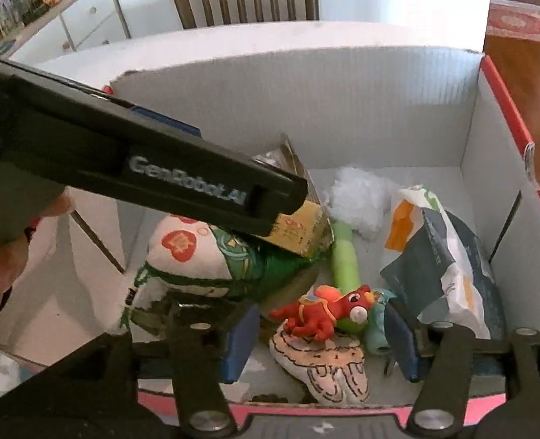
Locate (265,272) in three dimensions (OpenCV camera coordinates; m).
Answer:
(-0.003, 0.031, 0.225)

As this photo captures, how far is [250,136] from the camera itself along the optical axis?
29.3 cm

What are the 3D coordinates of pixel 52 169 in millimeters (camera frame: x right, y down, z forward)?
(-53, -12, 81)

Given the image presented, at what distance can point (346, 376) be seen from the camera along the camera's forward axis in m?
0.177

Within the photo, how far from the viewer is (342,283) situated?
218mm

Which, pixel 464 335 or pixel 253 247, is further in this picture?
pixel 253 247

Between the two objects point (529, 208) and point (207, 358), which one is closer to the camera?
point (207, 358)

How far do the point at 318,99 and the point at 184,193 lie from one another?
0.188 meters

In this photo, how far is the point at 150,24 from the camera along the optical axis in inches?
48.67

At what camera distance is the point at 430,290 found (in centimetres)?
17.9

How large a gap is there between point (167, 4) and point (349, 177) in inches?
47.97

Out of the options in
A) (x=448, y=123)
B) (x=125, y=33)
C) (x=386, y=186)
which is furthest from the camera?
(x=125, y=33)

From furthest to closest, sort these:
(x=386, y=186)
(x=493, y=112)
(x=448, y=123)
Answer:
1. (x=386, y=186)
2. (x=448, y=123)
3. (x=493, y=112)

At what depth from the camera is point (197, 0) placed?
1035 millimetres

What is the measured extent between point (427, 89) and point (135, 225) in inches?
9.70

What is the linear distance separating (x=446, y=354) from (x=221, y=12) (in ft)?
4.005

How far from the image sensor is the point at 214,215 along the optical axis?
107 mm

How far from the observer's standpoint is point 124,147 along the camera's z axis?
0.087 meters

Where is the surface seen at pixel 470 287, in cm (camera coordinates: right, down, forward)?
(9.0, 3.1, 15.5)

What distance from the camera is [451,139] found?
0.267 m

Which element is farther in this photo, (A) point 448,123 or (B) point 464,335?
(A) point 448,123

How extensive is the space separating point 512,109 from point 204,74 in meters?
0.202

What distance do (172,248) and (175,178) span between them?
0.409 feet
